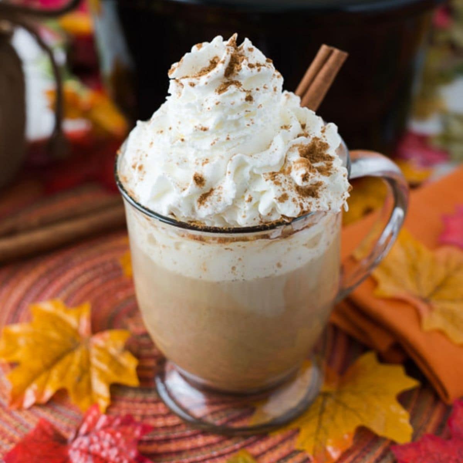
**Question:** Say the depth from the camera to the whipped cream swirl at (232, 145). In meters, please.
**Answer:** 0.353 m.

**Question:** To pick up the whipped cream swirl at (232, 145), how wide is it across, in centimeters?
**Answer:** 7.9 cm.

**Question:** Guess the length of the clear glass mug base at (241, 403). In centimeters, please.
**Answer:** 6.7 cm.

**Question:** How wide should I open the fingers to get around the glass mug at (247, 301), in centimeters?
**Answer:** 12.3 cm.

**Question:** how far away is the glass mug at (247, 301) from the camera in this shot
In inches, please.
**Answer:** 14.4 in.

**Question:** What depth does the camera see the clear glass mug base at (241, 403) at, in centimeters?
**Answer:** 42.4 cm.

